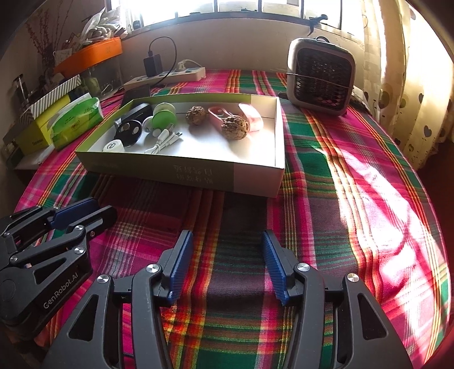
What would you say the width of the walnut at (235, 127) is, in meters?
0.029
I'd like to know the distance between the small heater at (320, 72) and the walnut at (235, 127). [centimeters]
18.5
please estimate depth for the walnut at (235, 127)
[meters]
0.184
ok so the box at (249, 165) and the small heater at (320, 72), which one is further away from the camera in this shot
small heater
